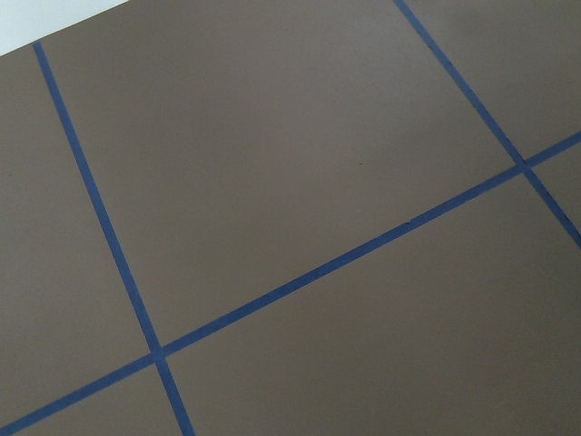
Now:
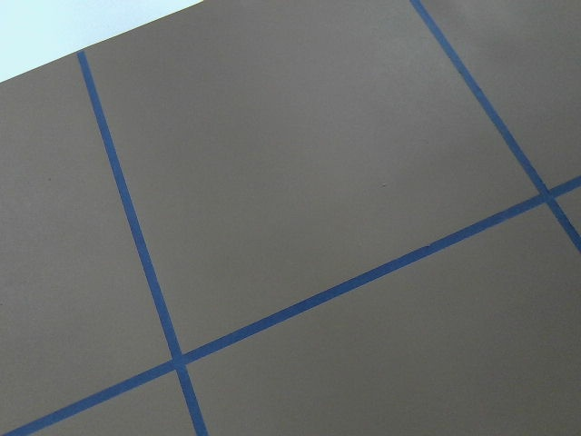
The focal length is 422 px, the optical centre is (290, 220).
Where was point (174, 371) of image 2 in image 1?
[153, 365]
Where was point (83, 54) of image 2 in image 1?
[39, 44]
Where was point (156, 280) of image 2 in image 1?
[130, 272]
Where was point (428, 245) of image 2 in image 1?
[408, 221]
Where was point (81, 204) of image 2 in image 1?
[46, 199]
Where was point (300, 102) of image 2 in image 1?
[271, 83]
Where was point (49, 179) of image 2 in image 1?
[11, 174]
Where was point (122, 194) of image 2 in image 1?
[89, 186]
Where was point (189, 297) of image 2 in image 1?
[165, 288]
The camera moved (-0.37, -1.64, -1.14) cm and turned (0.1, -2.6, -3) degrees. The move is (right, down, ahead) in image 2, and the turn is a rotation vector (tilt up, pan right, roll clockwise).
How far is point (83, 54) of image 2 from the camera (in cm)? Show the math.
In image 1: (39, 44)
Lens distortion: small
With the camera's turn undone = (39, 44) rotated by (-0.1, 2.6, 3) degrees = (74, 37)
Parallax in y = 37 - 54 = -17 px
Pixels from centre = 37 - 220 = -183 px
Depth = (focal length · move down - pixels from centre · move ahead) / parallax = (422 · (-1.64) - (-183) · (-1.14)) / (-17) = (-692.08 - 208.62) / (-17) = -900.7 / (-17) = 53.0 cm
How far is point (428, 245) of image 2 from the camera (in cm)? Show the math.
In image 1: (408, 221)
Lens distortion: small
With the camera's turn undone = (408, 221) rotated by (-0.1, 2.6, 3) degrees = (429, 229)
Parallax in y = 229 - 245 = -16 px
Pixels from centre = 229 - 220 = 9 px
Depth = (focal length · move down - pixels from centre · move ahead) / parallax = (422 · (-1.64) - 9 · (-1.14)) / (-16) = (-692.08 - (-10.26)) / (-16) = -681.82 / (-16) = 42.6 cm
